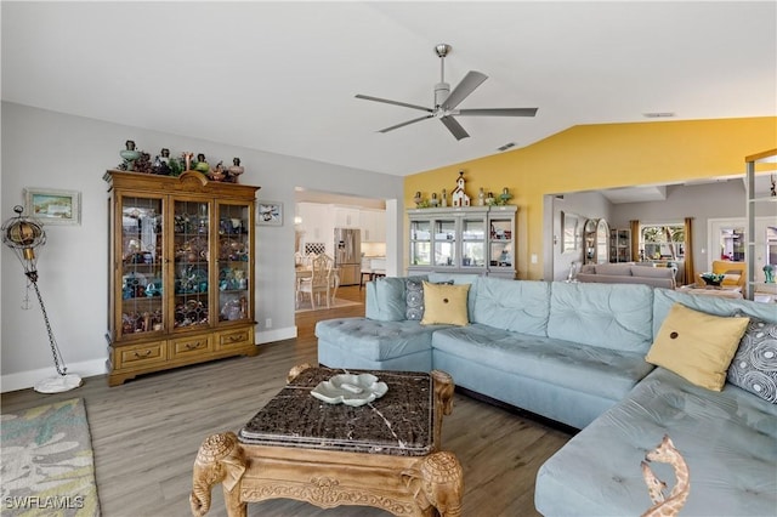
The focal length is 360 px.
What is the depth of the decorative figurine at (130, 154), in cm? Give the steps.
Endpoints: (130, 139), (130, 170)
Actual size ≈ 30.2 cm
Size in pixels = 170 − 139 = 31 px
Distance from the camera = focal length × actual size / size in pixels = 360 × 30.2 / 31 = 350.7 cm
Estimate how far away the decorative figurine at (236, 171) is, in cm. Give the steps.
Endpoints: (240, 159), (229, 180)
Actual size ≈ 28.5 cm
Size in pixels = √((240 − 229)² + (180 − 159)²) = 24 px
Distance from the camera = focal length × actual size / size in pixels = 360 × 28.5 / 24 = 427.5 cm
